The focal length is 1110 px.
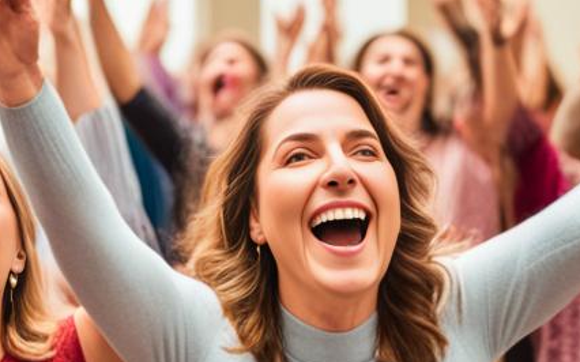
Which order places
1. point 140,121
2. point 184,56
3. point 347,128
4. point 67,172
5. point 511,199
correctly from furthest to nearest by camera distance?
point 184,56 → point 511,199 → point 140,121 → point 347,128 → point 67,172

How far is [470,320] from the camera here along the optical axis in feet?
4.32

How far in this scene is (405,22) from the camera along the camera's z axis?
17.1 ft

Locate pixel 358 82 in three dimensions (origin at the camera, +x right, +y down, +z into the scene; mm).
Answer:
(81, -118, 1351)

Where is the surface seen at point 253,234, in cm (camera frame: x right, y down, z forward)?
(-4, 6, 135)

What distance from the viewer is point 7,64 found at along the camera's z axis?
105 cm

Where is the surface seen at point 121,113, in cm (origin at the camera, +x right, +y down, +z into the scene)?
(-36, -14, 234)

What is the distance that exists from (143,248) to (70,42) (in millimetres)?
790

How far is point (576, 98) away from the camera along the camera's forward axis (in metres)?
2.16

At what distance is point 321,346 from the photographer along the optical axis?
125cm

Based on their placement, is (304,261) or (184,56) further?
(184,56)

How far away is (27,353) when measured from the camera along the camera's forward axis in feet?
4.40

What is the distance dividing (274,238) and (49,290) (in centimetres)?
69

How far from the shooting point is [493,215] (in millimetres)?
2694

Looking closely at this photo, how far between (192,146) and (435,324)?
44.5 inches

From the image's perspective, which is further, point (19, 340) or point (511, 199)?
point (511, 199)

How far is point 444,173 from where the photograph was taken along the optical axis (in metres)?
2.67

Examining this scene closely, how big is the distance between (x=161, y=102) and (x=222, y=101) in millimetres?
687

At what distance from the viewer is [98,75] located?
12.9 feet

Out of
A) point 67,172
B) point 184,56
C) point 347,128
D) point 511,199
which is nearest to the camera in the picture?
point 67,172

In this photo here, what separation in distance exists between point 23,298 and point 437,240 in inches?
21.2

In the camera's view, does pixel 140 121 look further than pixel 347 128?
Yes

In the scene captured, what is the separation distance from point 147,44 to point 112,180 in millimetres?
1747
